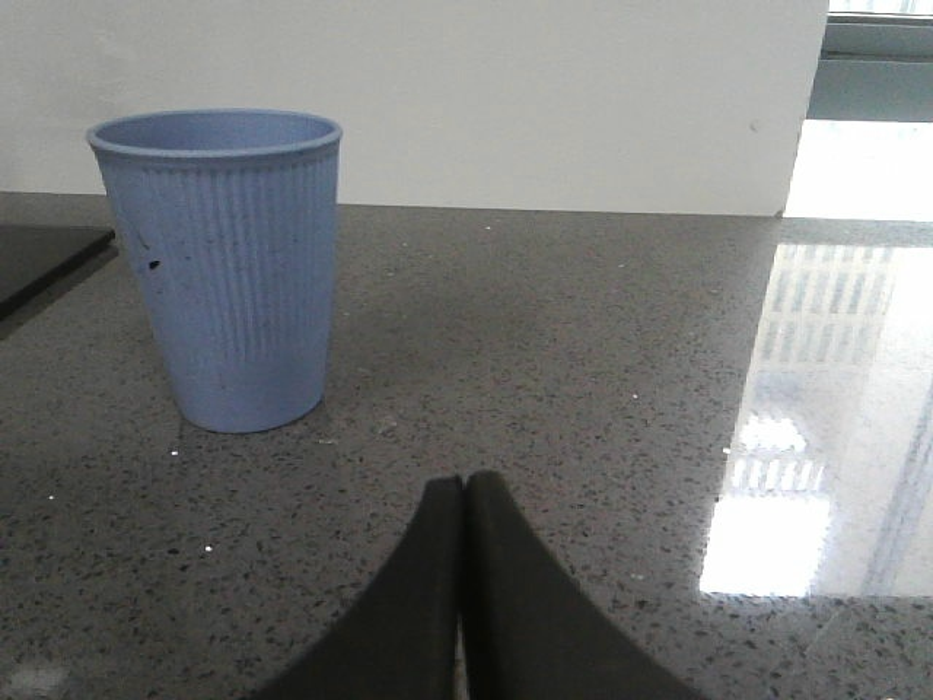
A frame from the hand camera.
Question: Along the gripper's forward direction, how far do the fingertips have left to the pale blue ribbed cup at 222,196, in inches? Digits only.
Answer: 4.9

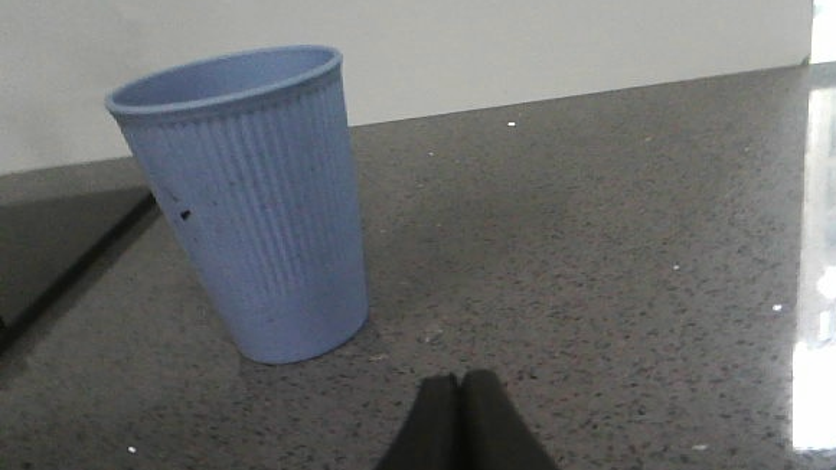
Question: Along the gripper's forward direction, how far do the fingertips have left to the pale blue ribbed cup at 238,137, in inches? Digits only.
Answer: 5.0

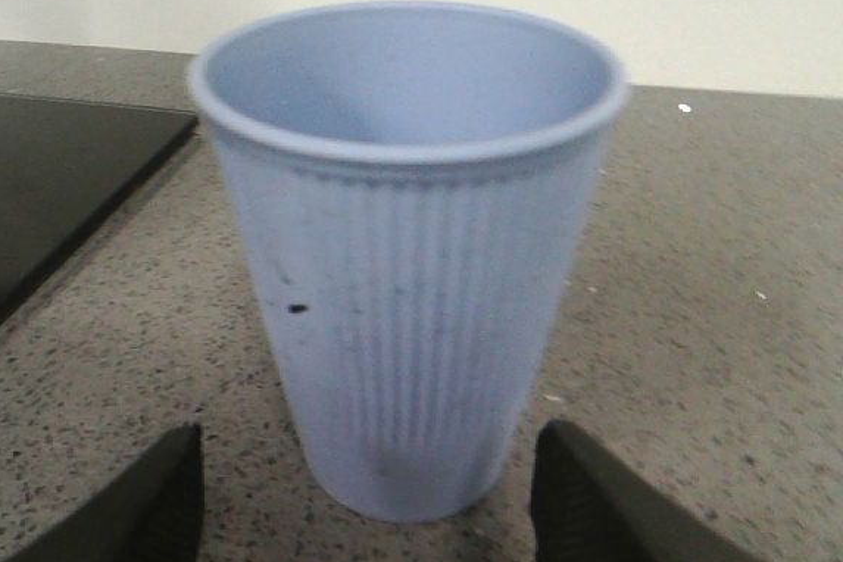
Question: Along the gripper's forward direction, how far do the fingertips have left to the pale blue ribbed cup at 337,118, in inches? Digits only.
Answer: 3.3

